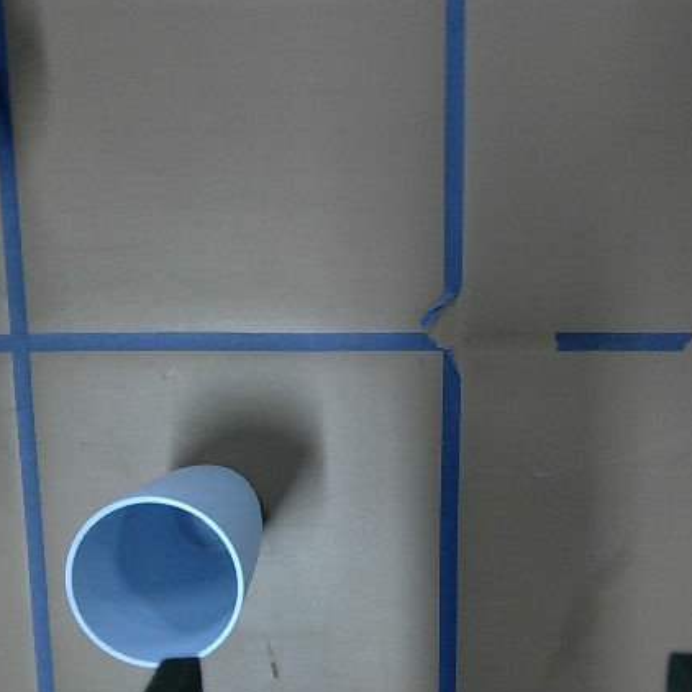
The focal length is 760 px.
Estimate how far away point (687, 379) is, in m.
0.412
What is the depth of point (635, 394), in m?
0.414
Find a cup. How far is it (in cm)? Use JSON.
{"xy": [163, 563], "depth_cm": 40.7}
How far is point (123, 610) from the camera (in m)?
0.360
